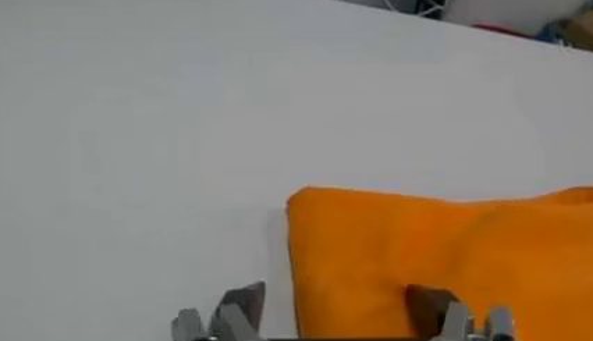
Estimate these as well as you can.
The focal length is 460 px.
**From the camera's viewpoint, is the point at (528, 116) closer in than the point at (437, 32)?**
yes

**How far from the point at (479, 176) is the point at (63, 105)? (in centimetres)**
29.1 cm

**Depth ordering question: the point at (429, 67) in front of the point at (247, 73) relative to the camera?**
no

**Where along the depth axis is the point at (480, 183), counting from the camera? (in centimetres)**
33.5 cm

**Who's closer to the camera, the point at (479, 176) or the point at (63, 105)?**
the point at (63, 105)

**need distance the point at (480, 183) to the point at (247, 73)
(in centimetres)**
19.9 cm

